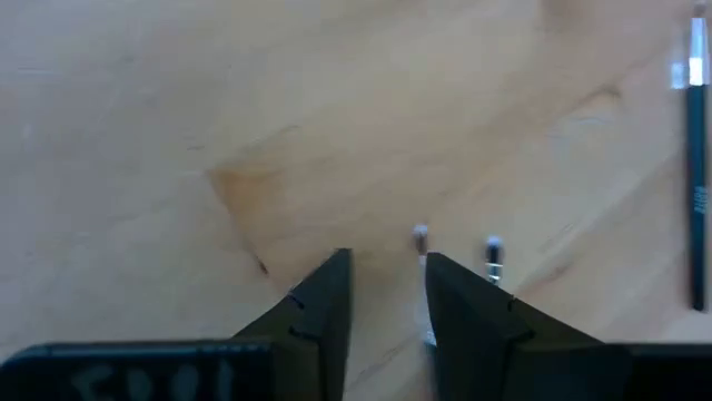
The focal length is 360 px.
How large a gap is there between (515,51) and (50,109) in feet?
0.457

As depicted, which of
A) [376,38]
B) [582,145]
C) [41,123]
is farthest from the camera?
[582,145]

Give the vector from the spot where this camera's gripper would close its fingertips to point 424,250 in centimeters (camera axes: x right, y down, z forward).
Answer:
(1.1, -0.4, 0.9)

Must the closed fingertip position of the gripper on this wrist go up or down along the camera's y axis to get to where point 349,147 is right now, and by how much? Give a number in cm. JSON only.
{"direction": "up", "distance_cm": 3.6}

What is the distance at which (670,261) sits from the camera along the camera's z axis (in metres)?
0.165

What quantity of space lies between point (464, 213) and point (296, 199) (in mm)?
58

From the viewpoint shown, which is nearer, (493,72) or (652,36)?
(493,72)

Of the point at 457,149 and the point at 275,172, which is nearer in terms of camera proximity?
the point at 275,172

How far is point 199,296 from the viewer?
95 mm

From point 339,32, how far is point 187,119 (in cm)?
5.0

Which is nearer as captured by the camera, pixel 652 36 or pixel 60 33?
pixel 60 33

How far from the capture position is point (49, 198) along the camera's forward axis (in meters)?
0.083

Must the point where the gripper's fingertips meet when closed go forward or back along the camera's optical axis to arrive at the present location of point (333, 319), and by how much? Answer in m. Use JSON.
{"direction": "back", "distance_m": 0.038}

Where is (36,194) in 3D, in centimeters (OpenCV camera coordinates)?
(-7.4, -0.2, 8.2)

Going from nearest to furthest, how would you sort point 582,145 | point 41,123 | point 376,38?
point 41,123
point 376,38
point 582,145

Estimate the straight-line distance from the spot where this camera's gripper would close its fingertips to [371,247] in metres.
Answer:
0.009

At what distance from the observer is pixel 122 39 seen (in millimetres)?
86

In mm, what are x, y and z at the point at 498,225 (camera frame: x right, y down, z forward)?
(50, 8, 129)

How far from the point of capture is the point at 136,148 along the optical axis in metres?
0.088

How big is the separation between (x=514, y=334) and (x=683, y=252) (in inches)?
6.54

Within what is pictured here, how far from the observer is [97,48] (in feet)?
0.278

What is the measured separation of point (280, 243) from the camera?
0.102 m

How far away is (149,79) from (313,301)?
68 millimetres

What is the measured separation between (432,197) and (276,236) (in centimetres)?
5.2

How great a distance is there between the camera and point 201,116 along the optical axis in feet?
0.306

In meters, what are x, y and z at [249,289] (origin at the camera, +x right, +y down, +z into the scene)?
(-0.030, 0.024, 0.099)

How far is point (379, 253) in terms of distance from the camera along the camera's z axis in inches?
4.45
